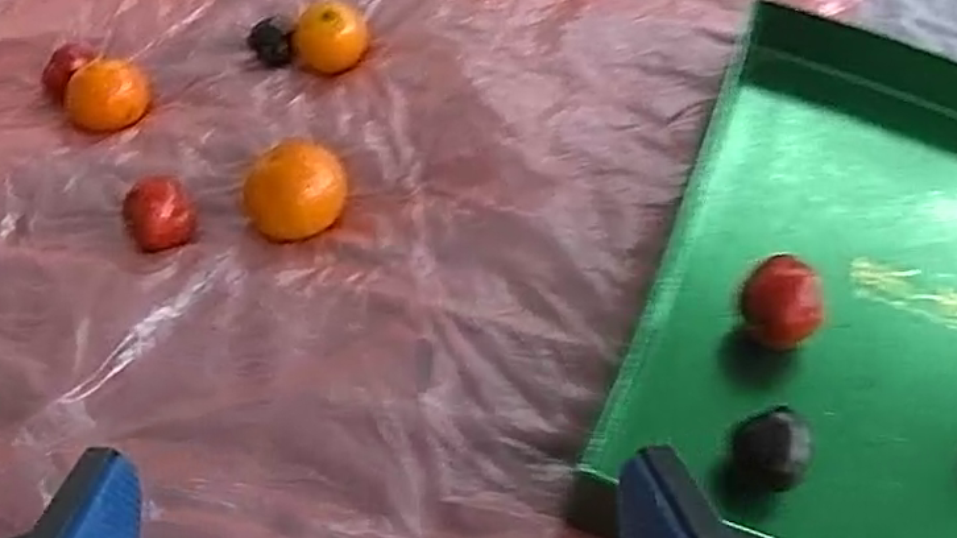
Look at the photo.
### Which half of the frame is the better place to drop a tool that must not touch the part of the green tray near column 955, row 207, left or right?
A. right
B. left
B

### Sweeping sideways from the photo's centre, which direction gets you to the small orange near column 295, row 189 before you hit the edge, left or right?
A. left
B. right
A

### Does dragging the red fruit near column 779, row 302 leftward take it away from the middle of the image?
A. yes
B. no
B

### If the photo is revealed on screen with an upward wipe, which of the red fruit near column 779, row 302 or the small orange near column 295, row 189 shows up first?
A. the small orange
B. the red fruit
B

